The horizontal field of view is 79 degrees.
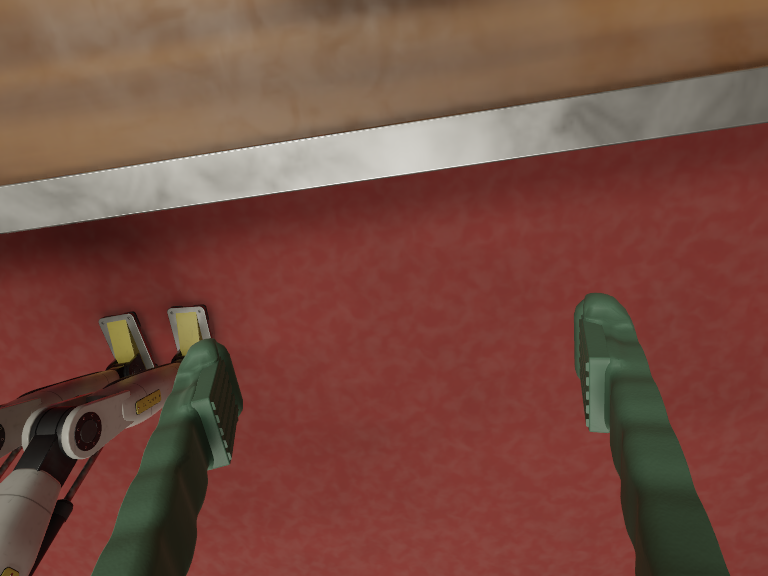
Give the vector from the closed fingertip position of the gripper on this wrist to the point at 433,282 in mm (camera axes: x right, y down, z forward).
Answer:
(127, -40, 1069)

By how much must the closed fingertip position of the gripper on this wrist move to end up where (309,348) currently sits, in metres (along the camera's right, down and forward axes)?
(-0.219, 0.148, 1.155)

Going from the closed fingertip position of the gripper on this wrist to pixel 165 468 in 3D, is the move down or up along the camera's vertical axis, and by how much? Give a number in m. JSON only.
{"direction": "down", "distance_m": 0.020}

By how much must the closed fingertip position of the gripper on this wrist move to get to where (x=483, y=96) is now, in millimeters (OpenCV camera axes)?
(61, -153, 136)

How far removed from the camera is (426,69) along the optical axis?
30.6 cm

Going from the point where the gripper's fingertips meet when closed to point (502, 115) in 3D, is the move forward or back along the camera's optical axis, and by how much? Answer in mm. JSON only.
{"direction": "forward", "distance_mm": 130}

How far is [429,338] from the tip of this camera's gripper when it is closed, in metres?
1.139

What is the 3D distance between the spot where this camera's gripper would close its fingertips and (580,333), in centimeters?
6.4

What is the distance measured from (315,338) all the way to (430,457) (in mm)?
526

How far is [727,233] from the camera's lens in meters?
1.163

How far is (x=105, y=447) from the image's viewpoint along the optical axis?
4.882ft

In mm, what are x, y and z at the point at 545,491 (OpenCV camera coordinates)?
(510, 642, 1465)

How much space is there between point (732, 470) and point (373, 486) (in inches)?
43.10

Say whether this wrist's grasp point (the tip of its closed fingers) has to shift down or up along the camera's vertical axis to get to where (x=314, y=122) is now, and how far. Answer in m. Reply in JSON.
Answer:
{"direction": "up", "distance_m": 0.139}

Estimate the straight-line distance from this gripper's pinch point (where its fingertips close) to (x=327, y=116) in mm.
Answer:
208

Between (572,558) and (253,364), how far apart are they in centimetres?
123.8

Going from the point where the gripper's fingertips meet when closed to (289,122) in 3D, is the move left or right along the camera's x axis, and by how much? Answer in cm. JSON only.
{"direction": "left", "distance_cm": 7.1}

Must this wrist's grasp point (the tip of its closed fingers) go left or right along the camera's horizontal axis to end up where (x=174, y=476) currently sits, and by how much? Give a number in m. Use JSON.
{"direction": "left", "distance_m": 0.057}

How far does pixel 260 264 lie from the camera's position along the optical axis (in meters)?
1.250

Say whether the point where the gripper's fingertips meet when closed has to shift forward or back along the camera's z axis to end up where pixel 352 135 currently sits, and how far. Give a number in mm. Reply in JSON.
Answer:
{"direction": "forward", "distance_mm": 138}
